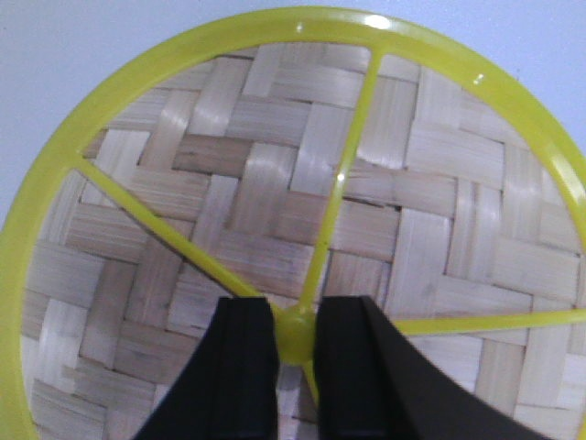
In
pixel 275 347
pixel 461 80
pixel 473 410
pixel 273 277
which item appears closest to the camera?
pixel 473 410

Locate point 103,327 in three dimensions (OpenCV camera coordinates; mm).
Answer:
(-56, 35, 136)

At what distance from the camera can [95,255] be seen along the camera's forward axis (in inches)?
5.55

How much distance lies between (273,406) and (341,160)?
0.081 m

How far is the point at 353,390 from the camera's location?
0.277 ft

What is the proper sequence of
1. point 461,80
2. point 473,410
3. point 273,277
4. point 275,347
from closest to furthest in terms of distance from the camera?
1. point 473,410
2. point 275,347
3. point 273,277
4. point 461,80

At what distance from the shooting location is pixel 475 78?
15.5cm

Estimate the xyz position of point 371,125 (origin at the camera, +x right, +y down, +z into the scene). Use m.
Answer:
(0.026, -0.027, 0.145)

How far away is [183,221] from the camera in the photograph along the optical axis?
140 millimetres

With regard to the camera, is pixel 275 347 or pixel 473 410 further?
pixel 275 347

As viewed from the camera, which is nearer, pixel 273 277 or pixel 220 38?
pixel 273 277

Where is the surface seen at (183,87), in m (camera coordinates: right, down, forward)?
(-0.037, -0.042, 0.157)

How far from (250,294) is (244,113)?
0.194 ft

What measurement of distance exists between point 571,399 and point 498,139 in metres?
0.080

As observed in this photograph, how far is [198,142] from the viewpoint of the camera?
0.147m

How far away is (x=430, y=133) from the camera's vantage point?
0.145 metres

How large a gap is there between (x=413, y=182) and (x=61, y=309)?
0.115 metres

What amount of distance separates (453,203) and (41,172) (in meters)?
0.132

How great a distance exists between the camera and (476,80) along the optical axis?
0.155 metres

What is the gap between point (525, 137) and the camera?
0.494 ft

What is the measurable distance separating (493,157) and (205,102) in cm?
9.6

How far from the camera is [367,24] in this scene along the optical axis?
15.7 centimetres

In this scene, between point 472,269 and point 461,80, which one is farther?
point 461,80
